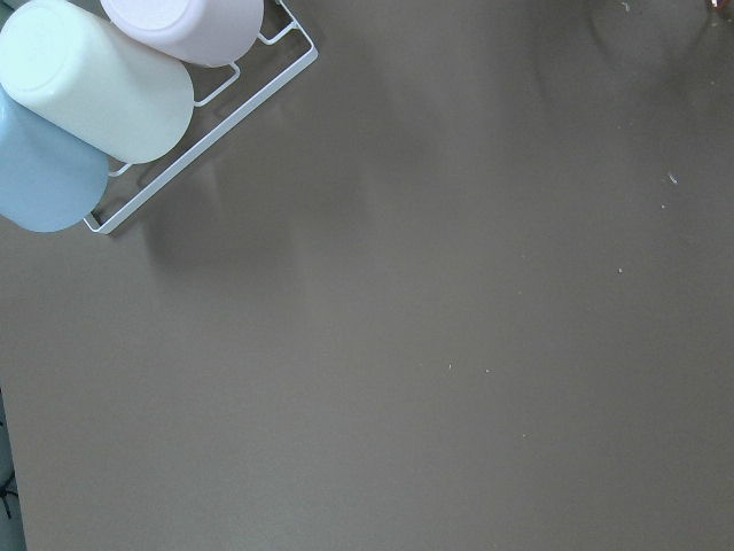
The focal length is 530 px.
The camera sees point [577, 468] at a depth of 0.374m.
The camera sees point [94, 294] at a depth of 0.437m.
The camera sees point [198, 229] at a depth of 0.425m.
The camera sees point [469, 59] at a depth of 0.394m.
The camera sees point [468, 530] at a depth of 0.385m.
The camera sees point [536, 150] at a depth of 0.385m.
